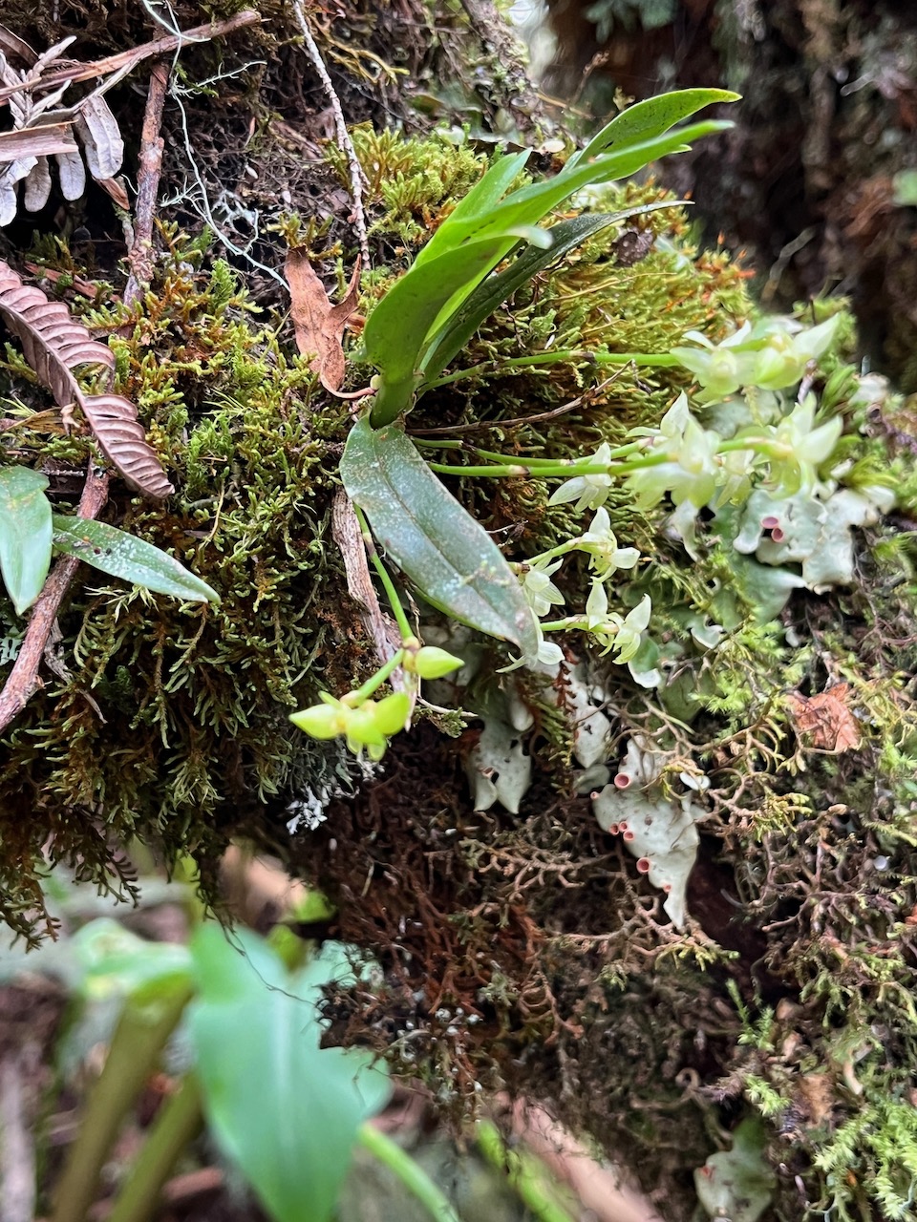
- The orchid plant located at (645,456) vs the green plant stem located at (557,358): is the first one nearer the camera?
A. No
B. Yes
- B
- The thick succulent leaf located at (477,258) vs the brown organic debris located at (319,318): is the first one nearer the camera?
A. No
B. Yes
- B
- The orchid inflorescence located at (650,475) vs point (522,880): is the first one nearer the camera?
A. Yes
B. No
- A
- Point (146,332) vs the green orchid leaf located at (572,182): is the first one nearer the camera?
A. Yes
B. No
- B
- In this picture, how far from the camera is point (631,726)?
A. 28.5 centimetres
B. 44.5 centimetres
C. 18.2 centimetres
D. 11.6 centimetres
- C
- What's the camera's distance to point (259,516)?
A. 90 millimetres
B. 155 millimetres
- B
